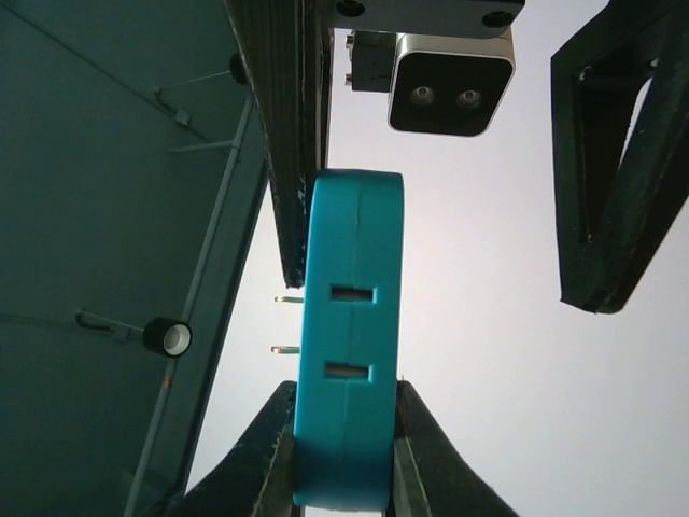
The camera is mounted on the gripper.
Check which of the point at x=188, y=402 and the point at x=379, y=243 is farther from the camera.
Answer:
point at x=188, y=402
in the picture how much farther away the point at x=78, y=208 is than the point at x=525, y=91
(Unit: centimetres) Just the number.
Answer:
164.5
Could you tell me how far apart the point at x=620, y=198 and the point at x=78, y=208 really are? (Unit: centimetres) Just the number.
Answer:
267.1
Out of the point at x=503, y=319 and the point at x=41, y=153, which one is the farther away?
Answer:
point at x=41, y=153
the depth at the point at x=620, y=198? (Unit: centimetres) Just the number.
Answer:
7.3
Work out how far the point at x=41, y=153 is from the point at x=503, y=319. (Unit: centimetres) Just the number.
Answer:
244.4
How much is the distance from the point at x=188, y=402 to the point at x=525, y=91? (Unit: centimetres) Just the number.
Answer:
281.7
